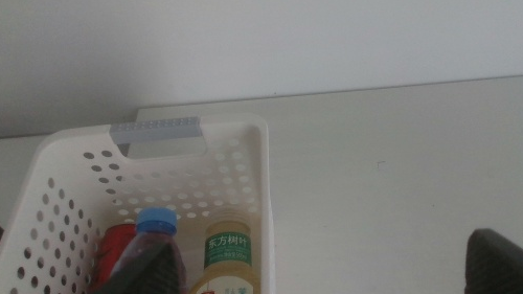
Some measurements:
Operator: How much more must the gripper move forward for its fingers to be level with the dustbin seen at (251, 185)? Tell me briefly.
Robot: It's 27.8 cm.
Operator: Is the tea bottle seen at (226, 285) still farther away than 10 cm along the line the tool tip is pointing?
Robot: yes
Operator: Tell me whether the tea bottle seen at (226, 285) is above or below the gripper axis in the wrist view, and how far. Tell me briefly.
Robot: Estimate: 15.9 cm down.
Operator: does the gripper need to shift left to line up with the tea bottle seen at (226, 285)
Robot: yes
